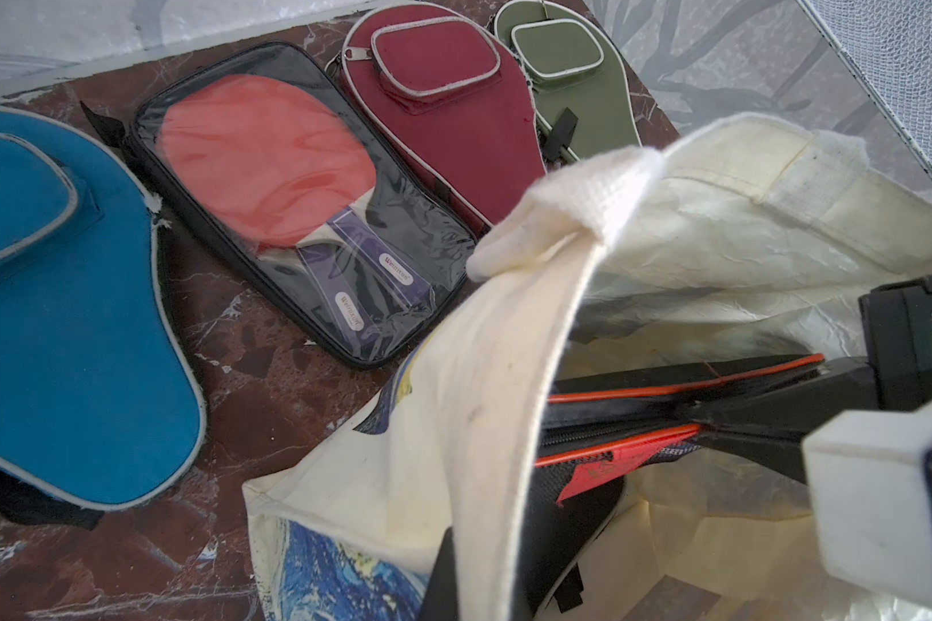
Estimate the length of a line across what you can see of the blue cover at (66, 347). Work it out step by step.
True size ≈ 24.3 cm
Opposite edges: (66, 126), (66, 499)
Size in the image = 499 - 126 = 373 px
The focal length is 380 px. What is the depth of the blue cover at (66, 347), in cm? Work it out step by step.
Distance from the camera = focal length * true size / size in the image = 380 * 24.3 / 373 = 24.8 cm
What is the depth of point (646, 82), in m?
0.65
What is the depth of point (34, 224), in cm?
24.5
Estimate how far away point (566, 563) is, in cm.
32.0
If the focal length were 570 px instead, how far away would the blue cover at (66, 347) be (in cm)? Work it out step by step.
Distance from the camera = focal length * true size / size in the image = 570 * 24.3 / 373 = 37.1 cm
